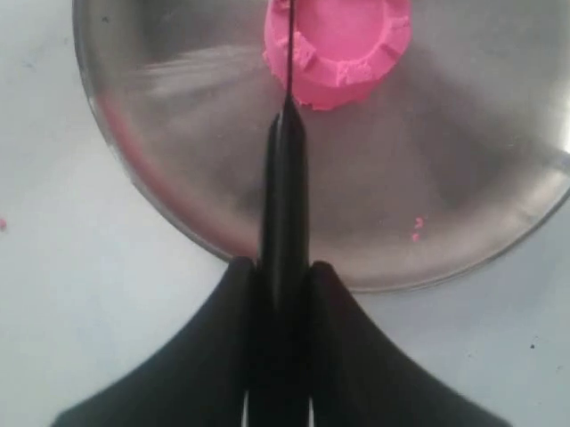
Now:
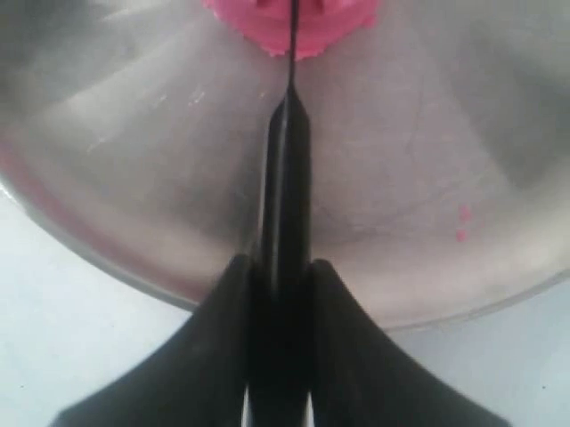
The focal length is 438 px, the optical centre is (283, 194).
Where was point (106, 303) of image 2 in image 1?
[171, 272]
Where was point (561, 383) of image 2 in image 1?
[483, 358]
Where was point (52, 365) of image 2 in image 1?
[126, 314]
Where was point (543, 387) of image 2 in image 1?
[471, 359]
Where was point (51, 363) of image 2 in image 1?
[126, 312]
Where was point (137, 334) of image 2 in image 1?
[190, 295]
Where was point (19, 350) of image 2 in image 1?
[104, 301]
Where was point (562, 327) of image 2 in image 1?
[484, 316]
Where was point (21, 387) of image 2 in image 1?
[101, 329]
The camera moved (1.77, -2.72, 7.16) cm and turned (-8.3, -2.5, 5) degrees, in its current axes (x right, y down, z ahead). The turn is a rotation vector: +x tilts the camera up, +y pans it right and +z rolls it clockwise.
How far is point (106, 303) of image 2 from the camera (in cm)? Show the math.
In image 1: (171, 272)
Lens distortion: small
Without the rotation = (171, 272) rotated by (8.3, 2.5, -5) degrees = (197, 216)
Disparity in x = 197 - 106 = 91 px
Pixels from centre = 197 - 283 = -86 px
Depth = (focal length * move right - pixels from centre * move ahead) / disparity = (438 * 1.77 - (-86) * 7.16) / 91 = (775.26 - (-615.76)) / 91 = 1391.02 / 91 = 15.3 cm
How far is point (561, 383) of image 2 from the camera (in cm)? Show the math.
In image 1: (483, 358)
Lens distortion: small
Without the rotation = (483, 358) rotated by (8.3, 2.5, -5) degrees = (509, 273)
Disparity in y = 273 - 383 = -110 px
Pixels from centre = 273 - 194 = 79 px
Depth = (focal length * move down - pixels from centre * move ahead) / disparity = (438 * (-2.72) - 79 * 7.16) / (-110) = (-1191.36 - 565.64) / (-110) = -1757 / (-110) = 16.0 cm
